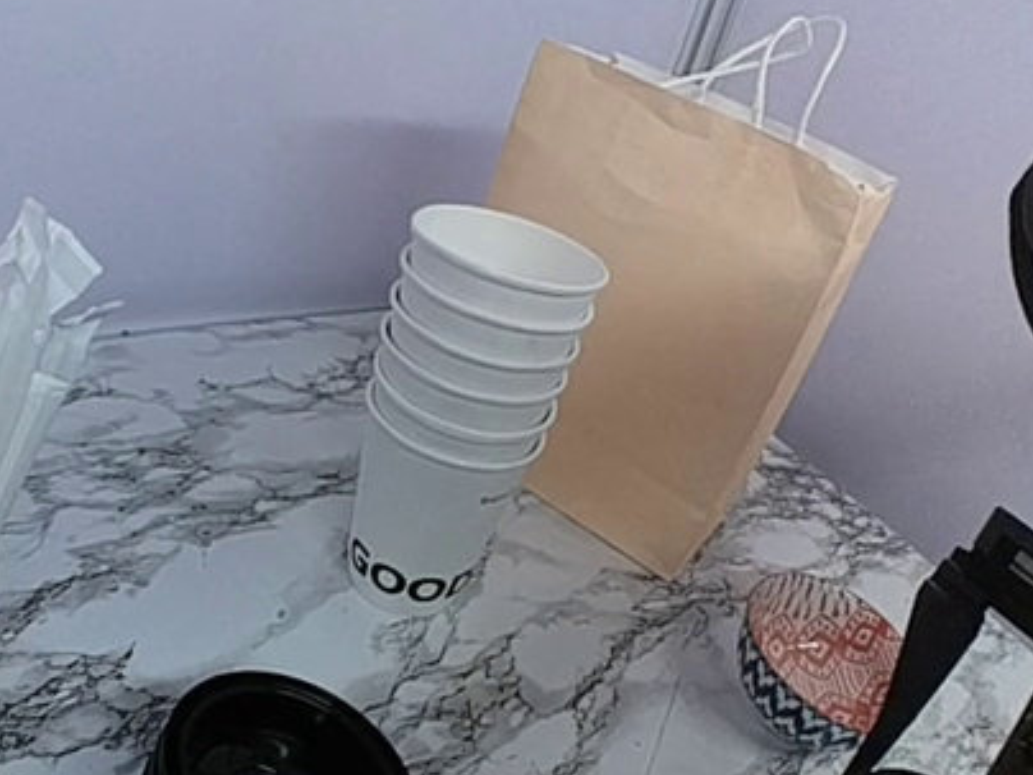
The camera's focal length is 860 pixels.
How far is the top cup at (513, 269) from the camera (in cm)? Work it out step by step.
Actual size: about 7.8 cm
Endpoints: (411, 235), (593, 296)
Size in pixels = sqrt((593 - 411)^2 + (296 - 235)^2) = 192 px
Depth = focal length * actual size / size in pixels = 860 * 7.8 / 192 = 34.9 cm
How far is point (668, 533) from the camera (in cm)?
51.6
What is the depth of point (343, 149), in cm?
64.7
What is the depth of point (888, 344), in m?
0.711
